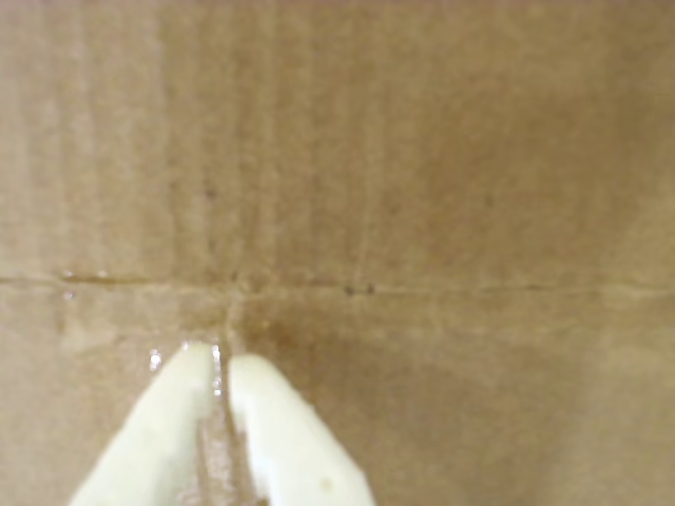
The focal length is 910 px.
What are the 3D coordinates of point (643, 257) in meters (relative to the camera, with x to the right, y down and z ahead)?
(0.038, 0.002, 0.114)

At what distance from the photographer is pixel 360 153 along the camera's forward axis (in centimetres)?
10.8

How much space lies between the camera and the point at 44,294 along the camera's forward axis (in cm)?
11.4

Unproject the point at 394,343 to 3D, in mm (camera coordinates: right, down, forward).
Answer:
(7, 13, 114)

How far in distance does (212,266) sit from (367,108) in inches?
1.09

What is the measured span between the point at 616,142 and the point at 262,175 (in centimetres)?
4.3

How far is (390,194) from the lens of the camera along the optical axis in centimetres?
11.0

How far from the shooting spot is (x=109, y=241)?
0.11m

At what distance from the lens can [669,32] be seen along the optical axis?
106 mm

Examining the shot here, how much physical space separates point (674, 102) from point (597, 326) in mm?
29

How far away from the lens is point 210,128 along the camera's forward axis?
10.7cm

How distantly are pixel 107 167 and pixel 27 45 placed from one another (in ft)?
0.05

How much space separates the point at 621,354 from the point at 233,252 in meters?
0.05

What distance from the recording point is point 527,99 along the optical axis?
107mm

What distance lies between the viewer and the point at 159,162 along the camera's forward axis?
0.11 metres

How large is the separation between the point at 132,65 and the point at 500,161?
0.147 ft

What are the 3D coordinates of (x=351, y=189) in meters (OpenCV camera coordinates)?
(0.002, -0.006, 0.110)

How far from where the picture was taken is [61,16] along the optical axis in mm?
104
